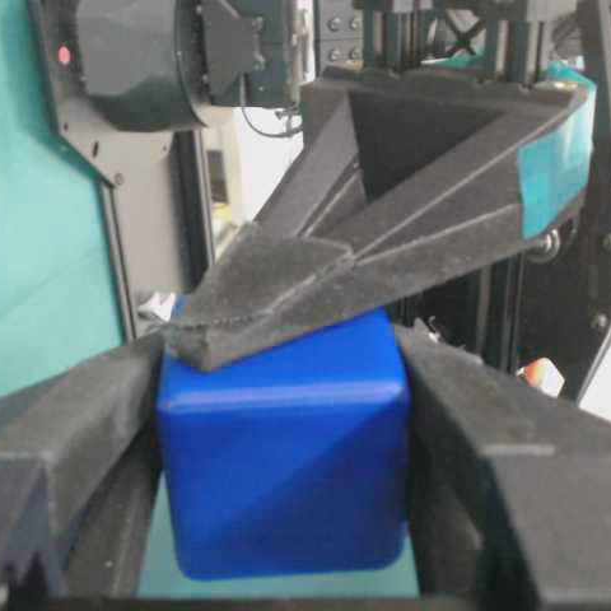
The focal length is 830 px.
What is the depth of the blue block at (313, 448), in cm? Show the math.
True size: about 3.7 cm
Opposite edges: (166, 471), (406, 435)
Apparent size = sqrt((406 - 166)^2 + (471 - 435)^2) = 243 px
Depth = focal length * true size / apparent size = 830 * 3.7 / 243 = 12.6 cm
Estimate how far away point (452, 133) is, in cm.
17.4
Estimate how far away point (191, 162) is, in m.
0.709
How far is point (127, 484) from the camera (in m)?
0.128
